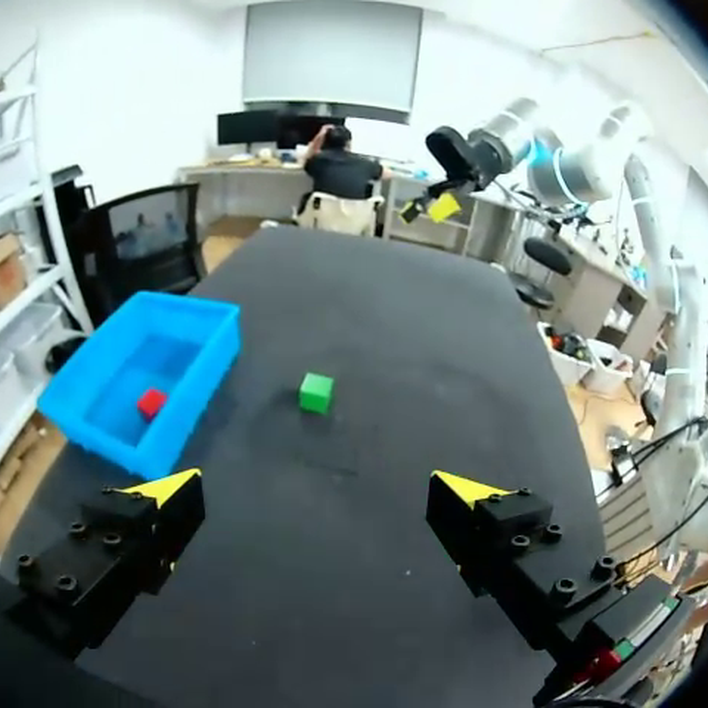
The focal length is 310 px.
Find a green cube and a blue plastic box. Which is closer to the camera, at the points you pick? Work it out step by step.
Green cube: pixel (317, 387), depth ≈ 34.3 cm
Blue plastic box: pixel (173, 345), depth ≈ 41.6 cm
Comparison: 34.3 < 41.6
Closer to the camera: green cube
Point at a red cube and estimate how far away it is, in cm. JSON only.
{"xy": [149, 404], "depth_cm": 30.2}
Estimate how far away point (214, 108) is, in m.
2.263
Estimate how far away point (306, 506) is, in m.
0.268
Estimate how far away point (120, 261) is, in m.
0.964
